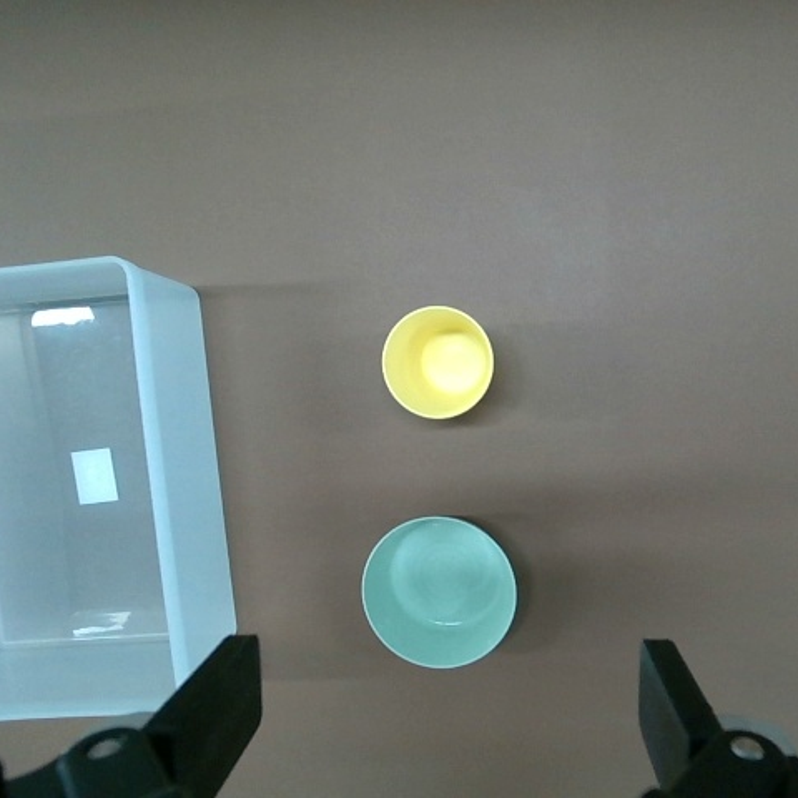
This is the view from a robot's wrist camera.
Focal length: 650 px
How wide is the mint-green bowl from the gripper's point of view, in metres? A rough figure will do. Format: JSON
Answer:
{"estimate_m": 0.12}
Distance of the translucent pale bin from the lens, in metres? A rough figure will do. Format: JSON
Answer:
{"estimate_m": 0.56}
